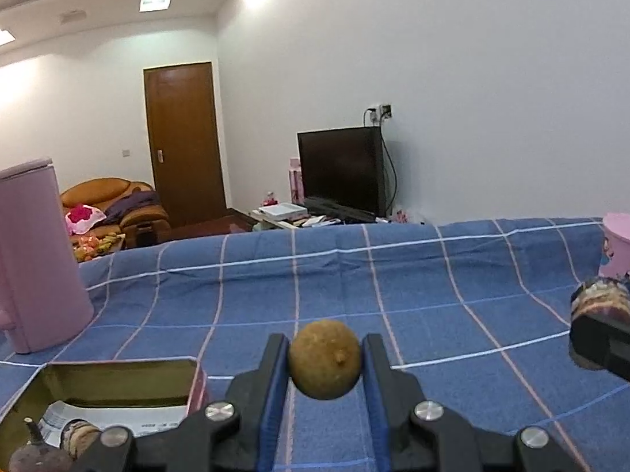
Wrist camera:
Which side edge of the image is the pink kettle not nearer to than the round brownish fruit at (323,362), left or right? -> right
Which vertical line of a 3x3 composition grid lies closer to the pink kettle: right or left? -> left
